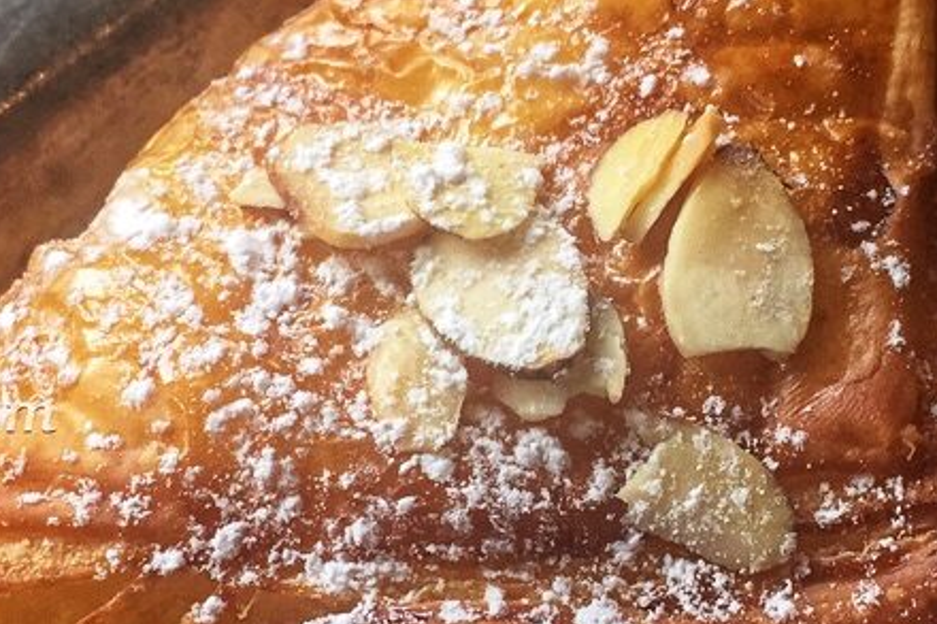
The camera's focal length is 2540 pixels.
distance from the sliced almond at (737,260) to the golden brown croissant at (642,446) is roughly 0.7 inches
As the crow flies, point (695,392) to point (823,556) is 0.7 inches.
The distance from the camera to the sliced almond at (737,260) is 8.7 inches.
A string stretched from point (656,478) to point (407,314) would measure 1.0 inches.
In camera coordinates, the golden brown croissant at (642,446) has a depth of 8.7 inches.
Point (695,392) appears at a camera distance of 8.7 inches.
